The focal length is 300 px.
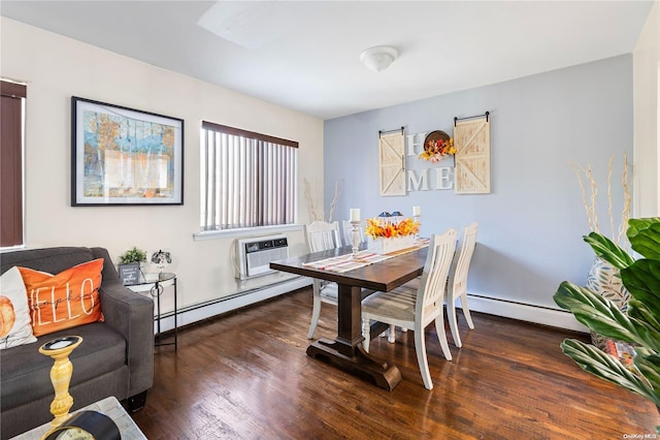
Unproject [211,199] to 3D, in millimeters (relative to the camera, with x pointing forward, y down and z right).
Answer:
(3260, -216, -1269)

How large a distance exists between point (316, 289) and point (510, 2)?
2458 millimetres

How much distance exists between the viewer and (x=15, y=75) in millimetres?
2037

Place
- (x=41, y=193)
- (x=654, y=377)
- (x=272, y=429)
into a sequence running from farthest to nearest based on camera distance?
(x=41, y=193) → (x=272, y=429) → (x=654, y=377)

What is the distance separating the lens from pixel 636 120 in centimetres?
247

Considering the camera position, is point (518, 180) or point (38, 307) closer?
point (38, 307)

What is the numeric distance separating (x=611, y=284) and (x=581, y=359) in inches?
86.5

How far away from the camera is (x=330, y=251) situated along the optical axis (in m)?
2.81

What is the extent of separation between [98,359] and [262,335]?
1382 millimetres

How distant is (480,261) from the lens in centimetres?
335

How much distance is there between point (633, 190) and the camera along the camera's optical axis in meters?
2.54

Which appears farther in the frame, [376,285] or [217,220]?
[217,220]

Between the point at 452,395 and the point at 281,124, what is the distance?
3.42 meters

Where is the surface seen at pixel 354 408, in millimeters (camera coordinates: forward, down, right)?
(1791, 1111, 143)

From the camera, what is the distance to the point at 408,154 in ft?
12.4

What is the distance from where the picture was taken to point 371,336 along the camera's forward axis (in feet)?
7.87

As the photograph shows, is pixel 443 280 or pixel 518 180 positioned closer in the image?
pixel 443 280

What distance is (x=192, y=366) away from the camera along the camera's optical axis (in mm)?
2270

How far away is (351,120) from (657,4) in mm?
2995

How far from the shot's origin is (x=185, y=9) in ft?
6.38

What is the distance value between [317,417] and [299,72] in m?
2.79

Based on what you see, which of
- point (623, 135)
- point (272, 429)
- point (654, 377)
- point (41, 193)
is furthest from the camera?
point (623, 135)

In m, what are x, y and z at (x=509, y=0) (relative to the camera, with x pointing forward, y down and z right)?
(1.87, -1.35, 1.11)
